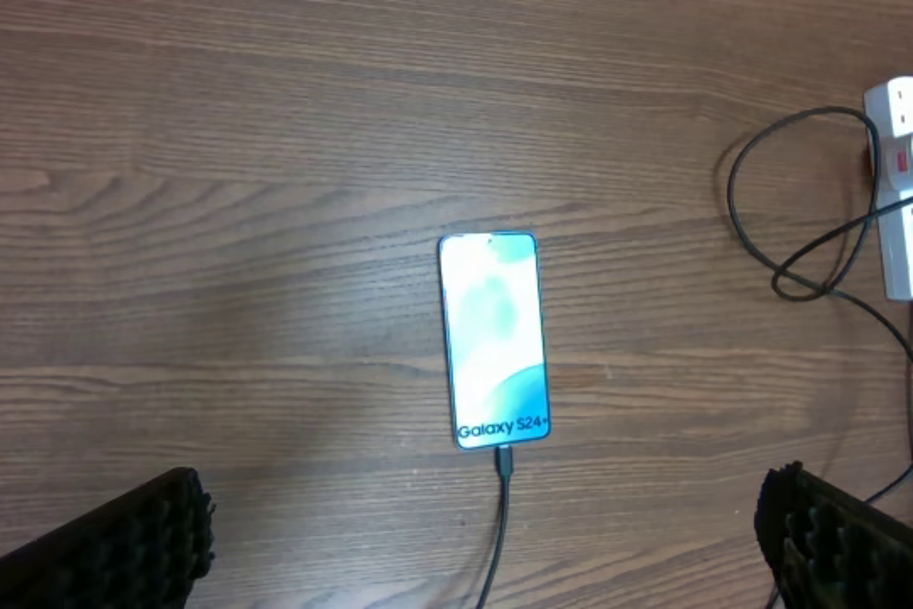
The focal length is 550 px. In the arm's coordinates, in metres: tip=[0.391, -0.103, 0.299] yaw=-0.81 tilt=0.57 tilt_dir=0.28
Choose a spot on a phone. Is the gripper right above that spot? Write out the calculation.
Phone: at (497, 378)
Going straight down, the gripper lands at: (344, 369)
Gap right in the picture ≈ 0.111 m
Gap up in the picture ≈ -0.006 m
Picture right, in the arm's axes = (cos(yaw), sin(yaw)) = (cos(-0.81), sin(-0.81)) = (0.689, -0.724)
Picture up, in the arm's axes = (-sin(yaw), cos(yaw)) = (0.724, 0.689)
Move = gap right · picture right + gap up · picture up = 0.111 · (0.689, -0.724) + (-0.006) · (0.724, 0.689) = (0.072, -0.084) m
Goal = tip + move = (0.391, -0.103) + (0.072, -0.084) = (0.463, -0.187) m
Distance to move = √(0.072² + (-0.084)²) = 0.111 m
Lined up (within 0.02 m)? 0.111 ≥ 0.02, so no
